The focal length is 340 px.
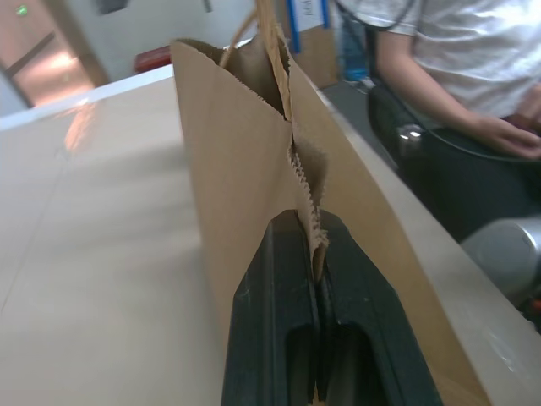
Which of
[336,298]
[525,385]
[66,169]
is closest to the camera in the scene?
[336,298]

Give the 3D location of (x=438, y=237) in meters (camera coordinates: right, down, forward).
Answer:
(0.128, 0.026, 0.256)

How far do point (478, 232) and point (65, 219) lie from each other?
1.606 feet

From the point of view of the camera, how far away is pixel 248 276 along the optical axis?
0.218 feet

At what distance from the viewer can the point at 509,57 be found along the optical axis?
27.02 inches

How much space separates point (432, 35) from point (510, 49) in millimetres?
153

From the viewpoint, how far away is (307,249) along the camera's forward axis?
7.1 centimetres

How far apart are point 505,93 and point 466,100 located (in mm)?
74

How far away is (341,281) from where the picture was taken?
6.3 centimetres

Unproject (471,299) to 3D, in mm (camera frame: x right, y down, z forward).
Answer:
(129, 63, 215)

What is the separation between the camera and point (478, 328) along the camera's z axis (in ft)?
0.662

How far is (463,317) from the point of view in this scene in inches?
8.21

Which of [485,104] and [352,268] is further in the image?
[485,104]

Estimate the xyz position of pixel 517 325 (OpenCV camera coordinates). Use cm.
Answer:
(14.7, 7.3, 19.8)

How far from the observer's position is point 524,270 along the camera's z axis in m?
0.349

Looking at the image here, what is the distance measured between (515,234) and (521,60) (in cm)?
51.6

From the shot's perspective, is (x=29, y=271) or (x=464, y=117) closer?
(x=29, y=271)

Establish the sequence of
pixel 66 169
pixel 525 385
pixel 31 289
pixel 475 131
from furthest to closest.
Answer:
pixel 475 131
pixel 66 169
pixel 31 289
pixel 525 385

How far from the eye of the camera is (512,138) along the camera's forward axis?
623 mm

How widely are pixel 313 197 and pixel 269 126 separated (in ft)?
0.092

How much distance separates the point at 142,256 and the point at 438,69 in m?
0.726

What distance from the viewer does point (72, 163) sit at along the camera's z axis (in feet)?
1.585

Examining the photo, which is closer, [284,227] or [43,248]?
[284,227]
